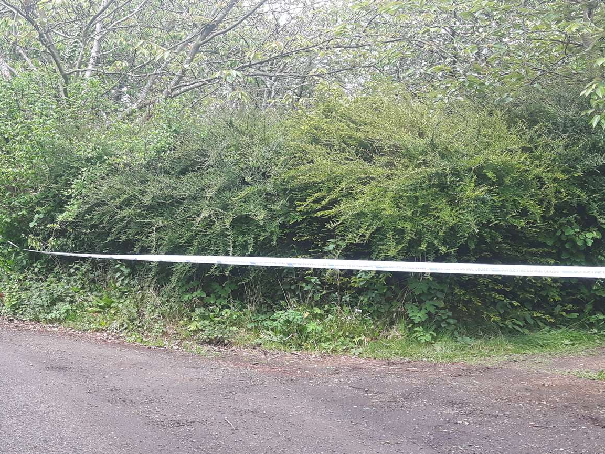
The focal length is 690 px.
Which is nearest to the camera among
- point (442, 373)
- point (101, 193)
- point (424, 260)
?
point (442, 373)

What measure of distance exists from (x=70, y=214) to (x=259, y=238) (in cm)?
271

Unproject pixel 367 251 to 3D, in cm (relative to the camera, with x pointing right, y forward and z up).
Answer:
(79, 831, -30)

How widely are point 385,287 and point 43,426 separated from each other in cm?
437

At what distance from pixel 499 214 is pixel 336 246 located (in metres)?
1.93

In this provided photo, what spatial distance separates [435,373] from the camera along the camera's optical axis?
6563 mm

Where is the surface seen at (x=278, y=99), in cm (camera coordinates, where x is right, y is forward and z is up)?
(-41, 1230, 225)

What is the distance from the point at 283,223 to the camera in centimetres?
872

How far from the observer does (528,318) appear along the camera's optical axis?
26.2 ft

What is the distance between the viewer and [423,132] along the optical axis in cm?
810

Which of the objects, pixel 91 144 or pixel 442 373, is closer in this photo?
pixel 442 373

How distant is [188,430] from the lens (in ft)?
15.7

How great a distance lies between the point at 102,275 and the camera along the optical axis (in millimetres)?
9667

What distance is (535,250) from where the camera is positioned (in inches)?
309

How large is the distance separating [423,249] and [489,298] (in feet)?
3.54

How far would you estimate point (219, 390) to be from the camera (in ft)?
19.3

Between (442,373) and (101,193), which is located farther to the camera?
(101,193)

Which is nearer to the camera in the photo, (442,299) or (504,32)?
(442,299)

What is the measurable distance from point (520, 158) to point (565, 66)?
384 cm

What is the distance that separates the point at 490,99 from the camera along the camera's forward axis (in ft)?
29.3

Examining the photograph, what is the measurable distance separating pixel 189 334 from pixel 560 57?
7006 mm

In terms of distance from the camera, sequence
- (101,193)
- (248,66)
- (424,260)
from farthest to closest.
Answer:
(248,66) > (101,193) > (424,260)

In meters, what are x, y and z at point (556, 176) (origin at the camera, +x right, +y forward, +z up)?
(2.78, 7.51, 0.55)
